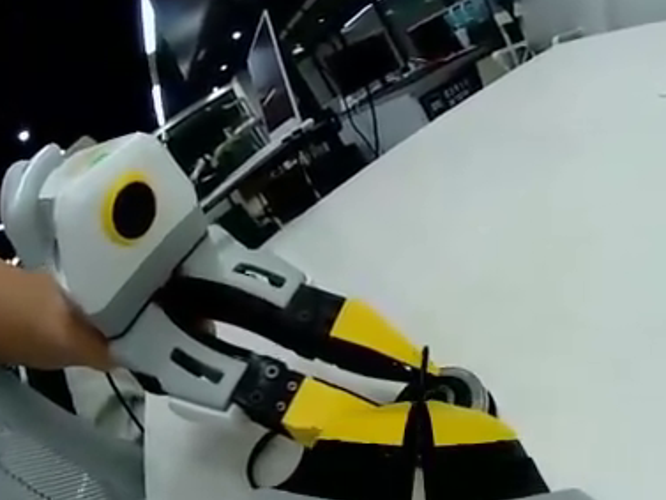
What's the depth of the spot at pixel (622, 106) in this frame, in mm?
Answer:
About 277 millimetres.
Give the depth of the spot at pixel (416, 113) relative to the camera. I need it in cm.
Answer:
The depth is 194.0 centimetres.
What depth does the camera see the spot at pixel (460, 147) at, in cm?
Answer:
I'd say 44.1 centimetres.
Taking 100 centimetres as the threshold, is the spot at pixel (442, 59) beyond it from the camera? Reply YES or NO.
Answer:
YES.
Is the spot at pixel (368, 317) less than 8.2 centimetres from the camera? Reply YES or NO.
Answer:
NO.
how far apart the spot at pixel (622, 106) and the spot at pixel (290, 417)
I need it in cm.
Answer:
Estimated: 39.9 centimetres.
